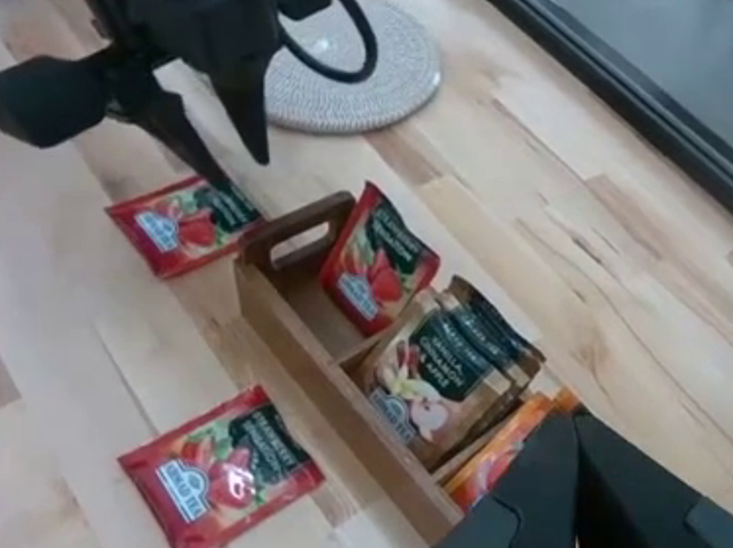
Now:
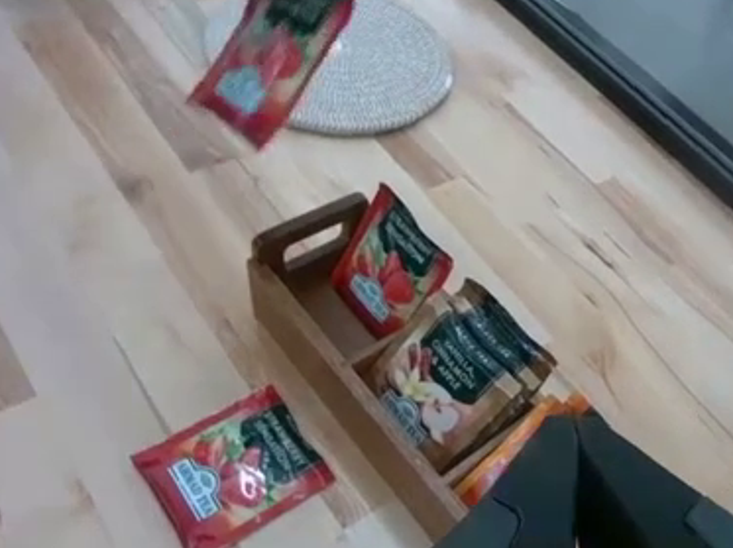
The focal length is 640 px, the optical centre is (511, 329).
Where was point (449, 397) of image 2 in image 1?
[437, 395]
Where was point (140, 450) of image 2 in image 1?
[127, 452]
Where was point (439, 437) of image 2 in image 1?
[428, 434]
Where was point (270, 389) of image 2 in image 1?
[258, 389]
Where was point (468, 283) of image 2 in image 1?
[456, 280]
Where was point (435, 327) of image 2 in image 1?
[423, 324]
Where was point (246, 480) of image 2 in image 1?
[235, 480]
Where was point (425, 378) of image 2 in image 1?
[413, 375]
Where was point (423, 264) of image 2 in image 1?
[411, 261]
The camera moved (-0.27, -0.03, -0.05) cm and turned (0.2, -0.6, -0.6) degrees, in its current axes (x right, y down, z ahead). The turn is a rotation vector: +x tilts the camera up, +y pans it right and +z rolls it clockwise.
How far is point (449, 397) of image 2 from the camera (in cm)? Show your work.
In image 1: (437, 395)
Lens distortion: small
Without the rotation = (437, 395) rotated by (-0.2, 0.6, 0.6) degrees = (443, 396)
Parallax in x = 443 − 449 = -6 px, too small to triangulate
Depth ≈ 31.6 cm
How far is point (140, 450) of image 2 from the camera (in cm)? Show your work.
In image 1: (127, 452)
Lens distortion: small
Without the rotation = (127, 452) rotated by (-0.2, 0.6, 0.6) degrees = (135, 450)
Parallax in x = 135 − 140 = -5 px, too small to triangulate
Depth ≈ 31.4 cm
